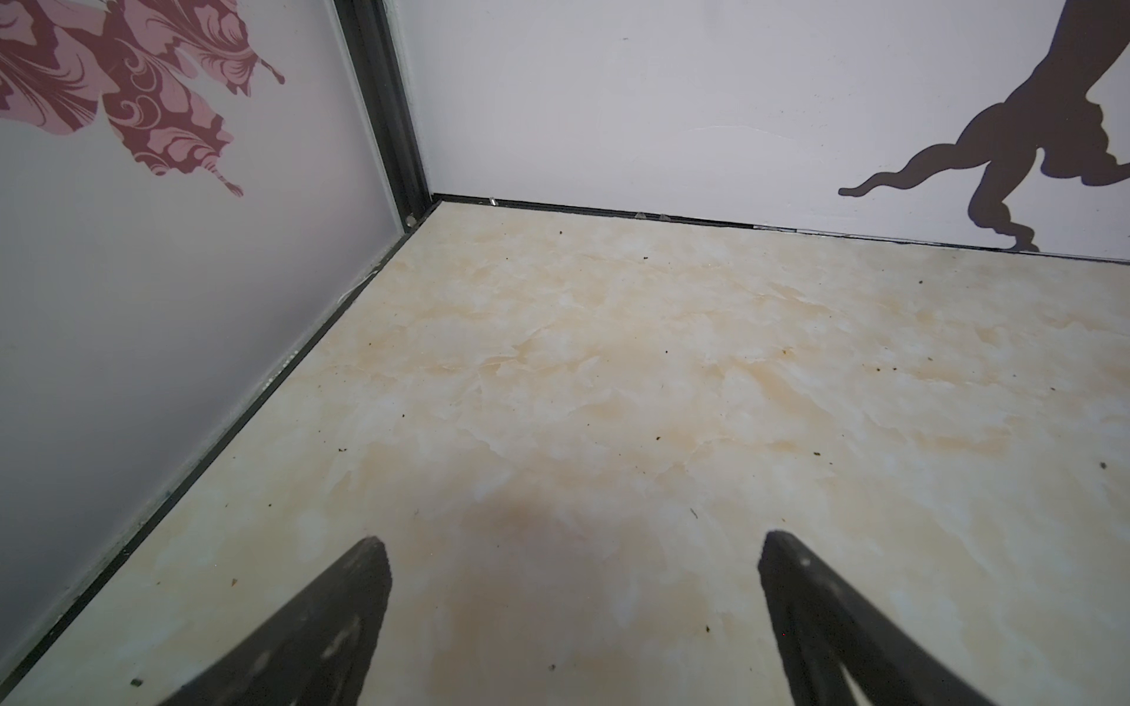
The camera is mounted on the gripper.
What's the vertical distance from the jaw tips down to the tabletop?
3.7 in
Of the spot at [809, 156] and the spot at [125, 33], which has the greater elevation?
the spot at [125, 33]
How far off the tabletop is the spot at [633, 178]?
0.9 in
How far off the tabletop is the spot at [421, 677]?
0.0 in
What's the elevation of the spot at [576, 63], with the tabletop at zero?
4.6 in
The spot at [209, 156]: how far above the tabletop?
3.9 in
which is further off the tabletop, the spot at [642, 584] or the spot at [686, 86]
the spot at [686, 86]
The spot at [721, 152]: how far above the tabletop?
2.0 in
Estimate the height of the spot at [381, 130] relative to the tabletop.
2.5 in
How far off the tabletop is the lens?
7.7 in
